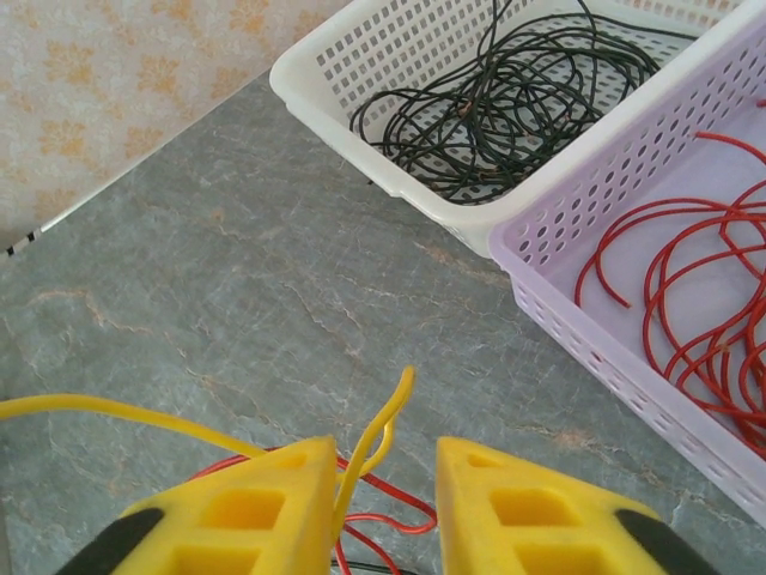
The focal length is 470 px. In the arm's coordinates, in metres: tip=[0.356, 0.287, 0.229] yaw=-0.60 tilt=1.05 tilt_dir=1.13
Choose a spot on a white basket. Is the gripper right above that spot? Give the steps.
White basket: at (381, 44)
Spot straight below the gripper: (492, 541)
Gap right in the image ≈ -0.043 m
Gap up in the image ≈ 0.389 m
Image right, in the arm's axes = (cos(yaw), sin(yaw)) = (cos(-0.60), sin(-0.60)) = (0.825, -0.565)
Image up, in the arm's axes = (-sin(yaw), cos(yaw)) = (0.565, 0.825)
Move = gap right · image right + gap up · image up = -0.043 · (0.825, -0.565) + 0.389 · (0.565, 0.825) = (0.184, 0.345) m
Target = tip + move = (0.356, 0.287) + (0.184, 0.345) = (0.540, 0.632) m
Distance to move = √(0.184² + 0.345²) = 0.391 m
Lined up (within 0.02 m)? 0.391 ≥ 0.02, so no
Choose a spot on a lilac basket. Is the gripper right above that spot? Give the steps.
Lilac basket: at (639, 156)
Spot straight below the gripper: (492, 541)
Gap right in the image ≈ 0.127 m
Gap up in the image ≈ 0.211 m
Image right, in the arm's axes = (cos(yaw), sin(yaw)) = (cos(-0.60), sin(-0.60)) = (0.825, -0.565)
Image up, in the arm's axes = (-sin(yaw), cos(yaw)) = (0.565, 0.825)
Move = gap right · image right + gap up · image up = 0.127 · (0.825, -0.565) + 0.211 · (0.565, 0.825) = (0.224, 0.102) m
Target = tip + move = (0.356, 0.287) + (0.224, 0.102) = (0.580, 0.389) m
Distance to move = √(0.224² + 0.102²) = 0.246 m
Lined up (within 0.02 m)? 0.246 ≥ 0.02, so no
